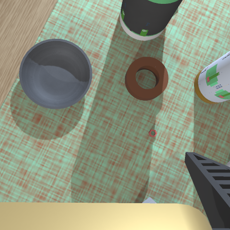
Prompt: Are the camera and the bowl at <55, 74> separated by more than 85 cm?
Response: nope

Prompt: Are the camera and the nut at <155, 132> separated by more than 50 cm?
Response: nope

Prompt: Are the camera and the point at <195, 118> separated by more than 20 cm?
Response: yep

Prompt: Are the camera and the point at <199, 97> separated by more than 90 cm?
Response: nope

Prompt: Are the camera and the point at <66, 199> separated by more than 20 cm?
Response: yep

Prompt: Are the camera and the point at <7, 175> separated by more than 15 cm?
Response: yep

